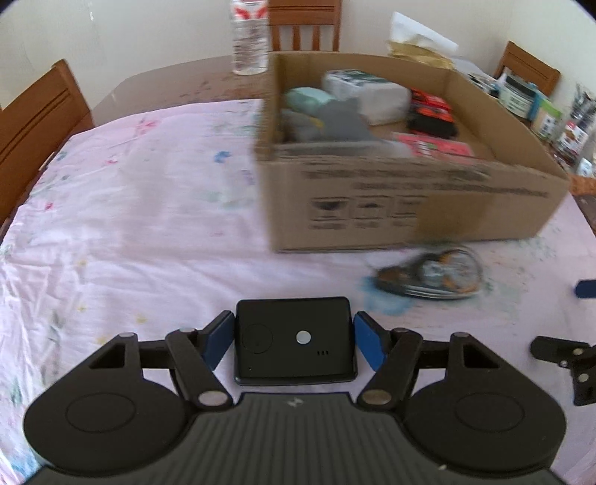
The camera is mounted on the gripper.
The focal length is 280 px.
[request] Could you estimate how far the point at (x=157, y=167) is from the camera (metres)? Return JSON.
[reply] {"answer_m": 0.245}
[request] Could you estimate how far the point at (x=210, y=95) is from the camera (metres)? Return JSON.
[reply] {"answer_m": 0.356}
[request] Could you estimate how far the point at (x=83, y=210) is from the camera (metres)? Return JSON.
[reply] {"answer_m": 0.213}
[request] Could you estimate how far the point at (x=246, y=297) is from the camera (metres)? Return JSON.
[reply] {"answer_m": 0.169}
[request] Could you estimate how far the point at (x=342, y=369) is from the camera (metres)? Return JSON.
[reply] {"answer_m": 0.132}
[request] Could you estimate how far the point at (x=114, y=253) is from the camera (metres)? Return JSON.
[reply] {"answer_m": 0.184}
